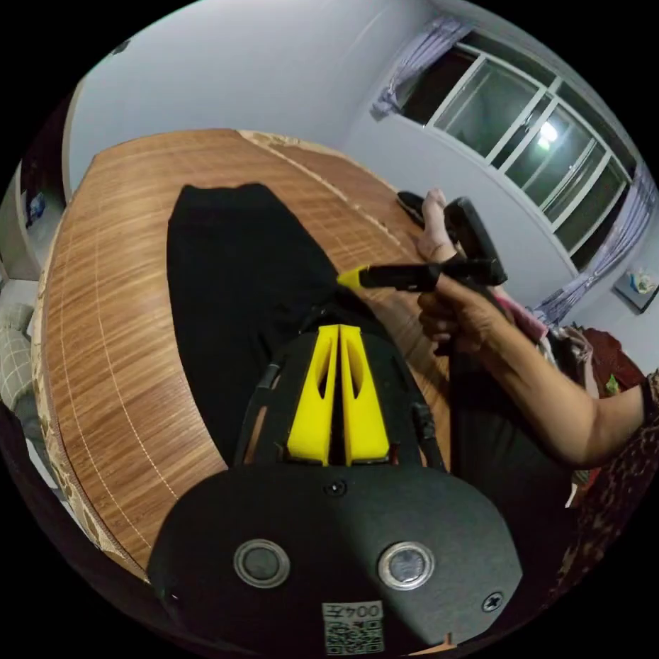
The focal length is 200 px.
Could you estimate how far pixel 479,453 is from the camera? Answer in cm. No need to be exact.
24 centimetres
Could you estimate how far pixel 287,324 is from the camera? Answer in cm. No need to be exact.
25 centimetres
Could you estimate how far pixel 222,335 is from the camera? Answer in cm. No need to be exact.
23 centimetres
